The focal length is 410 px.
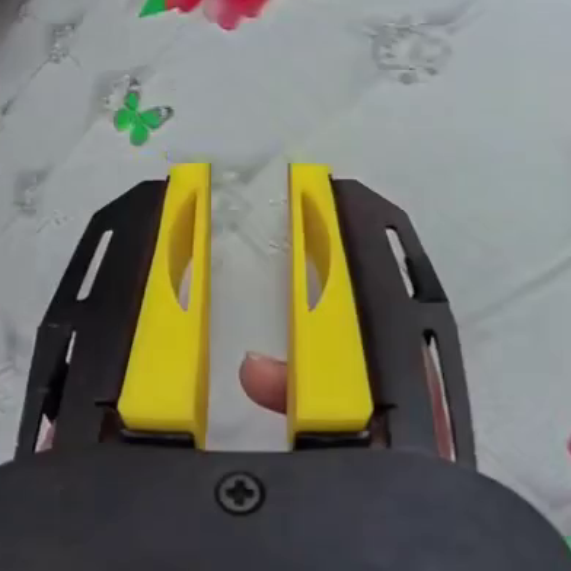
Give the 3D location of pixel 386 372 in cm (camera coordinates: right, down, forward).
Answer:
(1.8, 1.6, 7.3)

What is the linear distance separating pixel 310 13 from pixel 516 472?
22.8 centimetres

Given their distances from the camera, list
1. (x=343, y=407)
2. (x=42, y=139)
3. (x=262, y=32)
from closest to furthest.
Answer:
(x=343, y=407), (x=262, y=32), (x=42, y=139)

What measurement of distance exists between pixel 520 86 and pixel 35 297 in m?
0.336

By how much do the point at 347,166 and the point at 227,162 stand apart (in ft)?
0.208

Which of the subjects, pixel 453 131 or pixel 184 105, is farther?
pixel 184 105

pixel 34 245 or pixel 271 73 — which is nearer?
pixel 271 73

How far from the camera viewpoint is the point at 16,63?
0.975ft

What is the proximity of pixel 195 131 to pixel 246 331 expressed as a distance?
0.360 feet

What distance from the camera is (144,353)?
0.236 ft

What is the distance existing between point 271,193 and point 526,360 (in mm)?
133

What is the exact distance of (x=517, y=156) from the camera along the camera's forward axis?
0.143m

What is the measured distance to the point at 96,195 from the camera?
0.245 m

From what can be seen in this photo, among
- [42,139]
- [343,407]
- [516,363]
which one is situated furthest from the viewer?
[42,139]

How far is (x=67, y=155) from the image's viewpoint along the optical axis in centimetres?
25.9

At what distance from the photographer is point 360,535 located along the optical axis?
0.050 meters

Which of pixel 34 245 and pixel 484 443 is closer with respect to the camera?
pixel 484 443

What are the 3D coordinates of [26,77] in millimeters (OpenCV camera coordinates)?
(-236, -180, 288)

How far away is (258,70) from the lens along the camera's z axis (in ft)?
0.615

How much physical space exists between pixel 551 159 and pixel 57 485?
17.6 cm

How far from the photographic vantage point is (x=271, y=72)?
18.4cm

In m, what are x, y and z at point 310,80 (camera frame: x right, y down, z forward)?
(0.014, -0.095, 0.176)

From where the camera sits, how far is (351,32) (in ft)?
0.540
